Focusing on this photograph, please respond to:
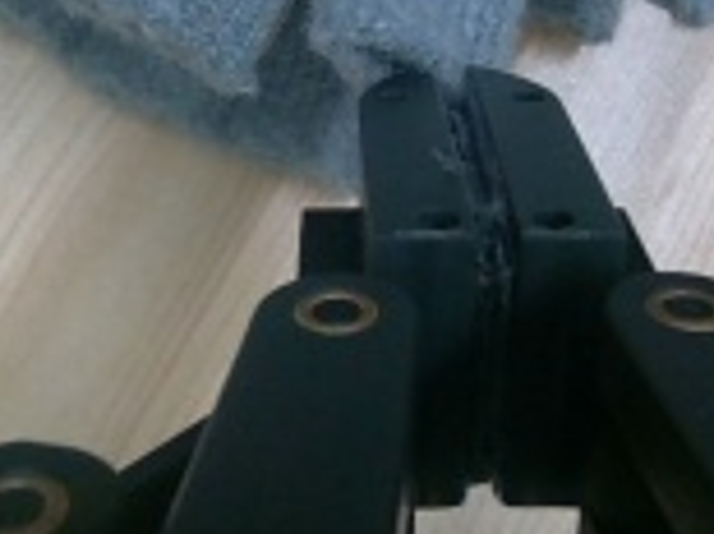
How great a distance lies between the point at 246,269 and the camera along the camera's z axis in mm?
155

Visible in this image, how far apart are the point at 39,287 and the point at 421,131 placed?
0.251 ft

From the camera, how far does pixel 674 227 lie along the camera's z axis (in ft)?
0.551

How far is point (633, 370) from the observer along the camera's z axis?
0.071m

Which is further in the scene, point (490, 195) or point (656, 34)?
point (656, 34)

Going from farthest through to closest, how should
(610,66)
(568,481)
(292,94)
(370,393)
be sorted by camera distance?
(610,66) > (292,94) > (568,481) > (370,393)

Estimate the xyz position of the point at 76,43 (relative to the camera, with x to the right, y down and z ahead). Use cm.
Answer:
(-4.2, -3.3, 14.7)

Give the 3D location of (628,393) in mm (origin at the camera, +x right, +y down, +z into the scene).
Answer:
(19, 9, 72)

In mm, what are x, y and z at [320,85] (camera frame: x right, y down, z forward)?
(-5, -26, 141)

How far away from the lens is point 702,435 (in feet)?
0.207

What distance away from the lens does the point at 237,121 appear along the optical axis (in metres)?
0.151

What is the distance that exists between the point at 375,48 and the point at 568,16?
6.7 cm

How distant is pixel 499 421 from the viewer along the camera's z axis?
0.088 meters

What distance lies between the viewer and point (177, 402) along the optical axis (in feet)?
0.502

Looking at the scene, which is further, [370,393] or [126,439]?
[126,439]

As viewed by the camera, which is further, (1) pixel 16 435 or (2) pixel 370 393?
(1) pixel 16 435

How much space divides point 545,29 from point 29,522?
125 mm

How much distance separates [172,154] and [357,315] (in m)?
0.083

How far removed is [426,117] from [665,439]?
0.144ft

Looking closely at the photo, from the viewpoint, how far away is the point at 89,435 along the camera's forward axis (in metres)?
0.151

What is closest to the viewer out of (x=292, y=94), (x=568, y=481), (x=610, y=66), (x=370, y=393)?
(x=370, y=393)

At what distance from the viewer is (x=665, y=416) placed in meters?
0.066

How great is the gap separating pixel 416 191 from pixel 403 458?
0.100 ft
